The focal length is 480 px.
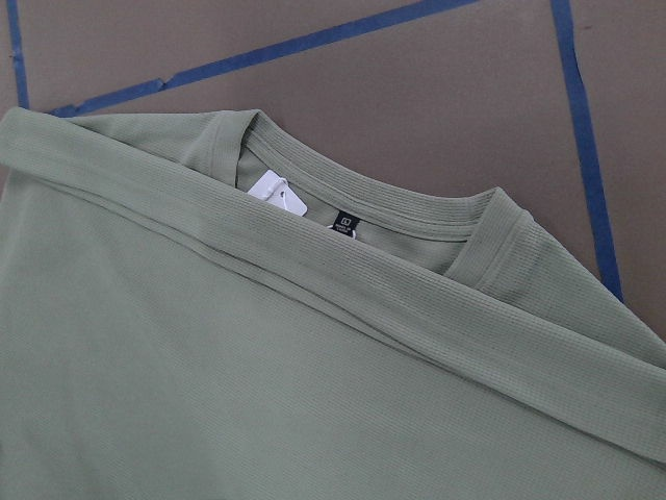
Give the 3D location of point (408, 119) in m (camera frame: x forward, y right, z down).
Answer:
(0.300, 0.046, -0.081)

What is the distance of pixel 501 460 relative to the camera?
28.0 centimetres

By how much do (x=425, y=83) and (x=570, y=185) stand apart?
10.6 centimetres

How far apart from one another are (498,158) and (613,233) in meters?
0.076

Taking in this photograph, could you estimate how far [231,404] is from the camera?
32.4 centimetres

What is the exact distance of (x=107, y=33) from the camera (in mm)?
359

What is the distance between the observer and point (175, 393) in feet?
1.099

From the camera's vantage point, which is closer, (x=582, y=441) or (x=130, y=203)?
(x=582, y=441)

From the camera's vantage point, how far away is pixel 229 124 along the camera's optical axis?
0.329 meters

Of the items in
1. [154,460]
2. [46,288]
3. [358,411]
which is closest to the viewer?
[358,411]

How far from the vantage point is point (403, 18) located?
11.93 inches

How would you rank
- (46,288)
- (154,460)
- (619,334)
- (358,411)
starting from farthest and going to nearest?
(46,288) → (154,460) → (358,411) → (619,334)

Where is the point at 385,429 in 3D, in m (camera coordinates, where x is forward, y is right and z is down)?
(0.297, 0.032, 0.112)

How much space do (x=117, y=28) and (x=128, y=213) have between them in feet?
0.455

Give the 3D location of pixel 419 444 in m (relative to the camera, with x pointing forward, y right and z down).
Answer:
(0.291, 0.052, 0.119)

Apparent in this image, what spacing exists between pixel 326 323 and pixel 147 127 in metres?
0.191

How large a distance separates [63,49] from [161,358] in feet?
0.814

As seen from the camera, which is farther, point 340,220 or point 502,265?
point 340,220

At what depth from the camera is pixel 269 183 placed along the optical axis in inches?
12.67

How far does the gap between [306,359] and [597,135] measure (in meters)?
0.220

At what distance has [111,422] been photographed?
348 mm

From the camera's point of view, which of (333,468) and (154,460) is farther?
(154,460)

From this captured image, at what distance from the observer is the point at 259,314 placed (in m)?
0.322
